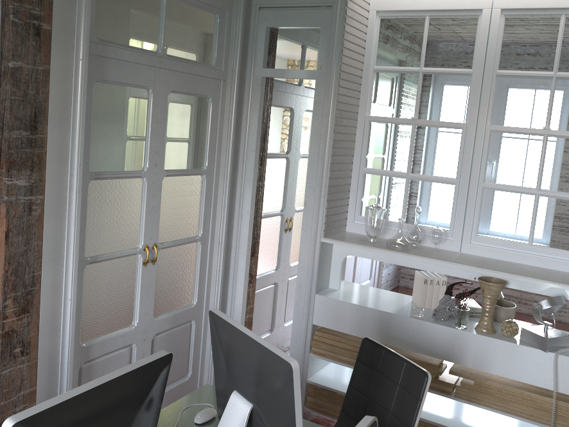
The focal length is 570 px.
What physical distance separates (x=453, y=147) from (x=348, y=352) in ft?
4.41

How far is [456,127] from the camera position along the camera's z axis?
3272 millimetres

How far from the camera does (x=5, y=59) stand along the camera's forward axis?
220 centimetres

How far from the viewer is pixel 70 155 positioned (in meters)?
2.50

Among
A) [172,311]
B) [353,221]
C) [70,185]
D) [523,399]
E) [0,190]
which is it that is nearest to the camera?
[0,190]

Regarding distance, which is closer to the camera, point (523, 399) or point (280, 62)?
point (523, 399)

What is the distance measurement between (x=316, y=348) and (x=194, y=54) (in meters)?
1.87

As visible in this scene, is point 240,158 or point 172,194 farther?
point 240,158

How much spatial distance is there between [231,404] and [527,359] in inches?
70.0

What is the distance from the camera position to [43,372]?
2575mm

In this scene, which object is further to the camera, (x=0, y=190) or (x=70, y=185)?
(x=70, y=185)

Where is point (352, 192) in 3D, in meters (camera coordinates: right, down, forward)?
(0.43, -0.14, 3.63)

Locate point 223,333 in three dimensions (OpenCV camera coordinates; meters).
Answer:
(-0.19, 0.38, 1.83)

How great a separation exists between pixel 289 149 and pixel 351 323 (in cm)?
151

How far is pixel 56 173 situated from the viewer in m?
2.46

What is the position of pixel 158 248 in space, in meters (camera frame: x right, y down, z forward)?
(-0.70, 0.20, 3.18)

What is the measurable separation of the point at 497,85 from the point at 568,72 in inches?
14.3

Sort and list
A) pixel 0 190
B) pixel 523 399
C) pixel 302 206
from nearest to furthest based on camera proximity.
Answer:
pixel 0 190 < pixel 523 399 < pixel 302 206

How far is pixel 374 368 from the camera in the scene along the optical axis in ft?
8.34

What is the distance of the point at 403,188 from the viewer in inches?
137

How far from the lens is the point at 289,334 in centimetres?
477

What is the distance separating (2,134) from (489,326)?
2.50 meters

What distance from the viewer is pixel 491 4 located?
311 cm
